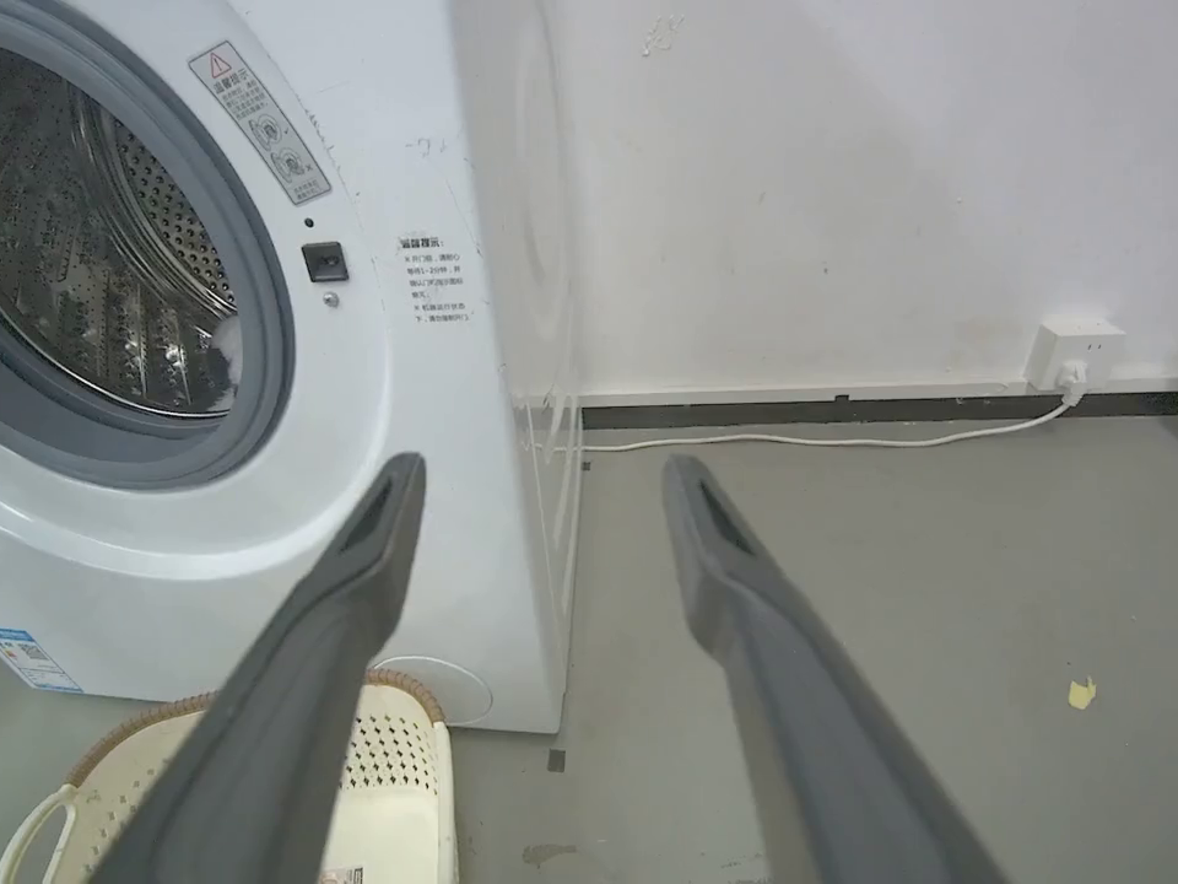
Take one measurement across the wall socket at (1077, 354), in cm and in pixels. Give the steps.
Actual size ≈ 11.5 cm
Edges: (1031, 354), (1122, 354)
Apparent size = 1122 - 1031 = 91 px
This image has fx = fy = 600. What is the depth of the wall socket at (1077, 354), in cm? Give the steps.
Depth = focal length * actual size / apparent size = 600 * 11.5 / 91 = 75.8 cm
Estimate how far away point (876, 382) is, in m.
0.885
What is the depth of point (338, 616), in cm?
7.4
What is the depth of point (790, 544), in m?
0.754
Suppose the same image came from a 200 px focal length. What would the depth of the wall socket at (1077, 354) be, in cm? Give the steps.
Depth = focal length * actual size / apparent size = 200 * 11.5 / 91 = 25.3 cm
